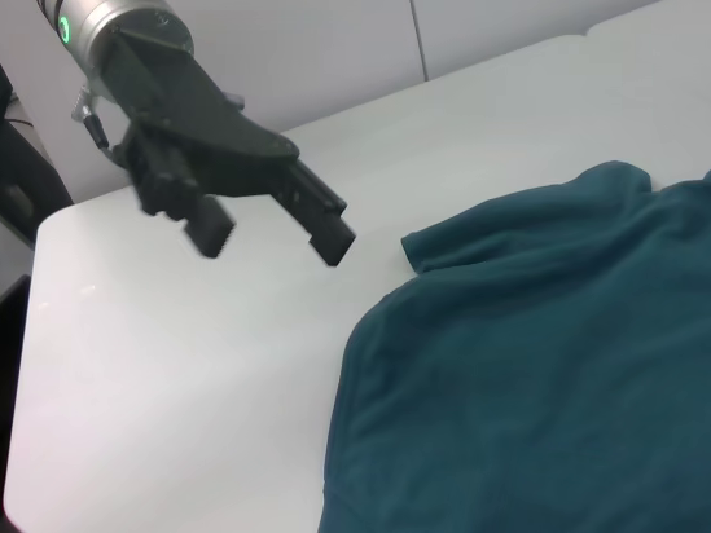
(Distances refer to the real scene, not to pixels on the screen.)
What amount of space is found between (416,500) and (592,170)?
31.1 cm

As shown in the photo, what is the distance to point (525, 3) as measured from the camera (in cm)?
81.2

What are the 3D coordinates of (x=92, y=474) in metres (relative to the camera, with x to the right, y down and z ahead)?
(-0.160, 0.127, 0.486)

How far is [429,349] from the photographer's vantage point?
0.489 m

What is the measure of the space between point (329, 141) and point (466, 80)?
0.159 metres

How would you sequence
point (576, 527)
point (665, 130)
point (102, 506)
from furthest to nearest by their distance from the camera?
1. point (665, 130)
2. point (102, 506)
3. point (576, 527)

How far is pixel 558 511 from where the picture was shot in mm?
380

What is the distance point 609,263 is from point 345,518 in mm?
239

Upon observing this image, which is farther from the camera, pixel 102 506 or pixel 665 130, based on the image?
pixel 665 130

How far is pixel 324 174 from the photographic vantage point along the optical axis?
0.725 meters

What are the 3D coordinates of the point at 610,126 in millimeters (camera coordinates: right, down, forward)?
(215, -119, 661)

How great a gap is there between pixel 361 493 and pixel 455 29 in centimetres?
54.3

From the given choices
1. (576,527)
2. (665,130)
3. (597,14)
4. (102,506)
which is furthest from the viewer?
(597,14)

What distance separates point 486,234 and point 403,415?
0.550 ft

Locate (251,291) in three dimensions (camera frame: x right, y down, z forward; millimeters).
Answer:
(-79, 19, 601)

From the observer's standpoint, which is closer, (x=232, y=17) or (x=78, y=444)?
(x=78, y=444)

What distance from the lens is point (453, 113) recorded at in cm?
75.7

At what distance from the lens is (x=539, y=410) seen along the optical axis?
16.99 inches

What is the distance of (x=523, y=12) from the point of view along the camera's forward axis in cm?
81.7

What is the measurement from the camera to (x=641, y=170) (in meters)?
0.578

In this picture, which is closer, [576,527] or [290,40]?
[576,527]

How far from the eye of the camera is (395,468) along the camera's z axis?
0.425 m
